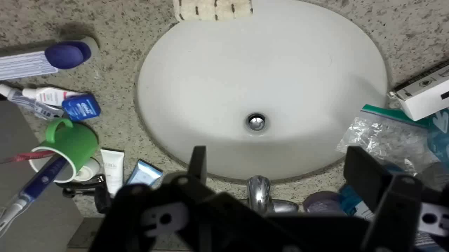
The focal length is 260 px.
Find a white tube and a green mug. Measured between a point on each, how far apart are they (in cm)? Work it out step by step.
White tube: at (113, 156), depth ≈ 52.3 cm
Green mug: at (71, 140), depth ≈ 45.0 cm
Offset across the image ≈ 5.6 cm
Depth offset = 52.3 - 45.0 = 7.3 cm
Straight-line distance = √(offset across the image² + depth offset²) = √(5.6² + 7.3²) = 9.2 cm
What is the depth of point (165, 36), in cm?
38.9
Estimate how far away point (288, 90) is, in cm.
43.5
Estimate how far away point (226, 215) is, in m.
0.086
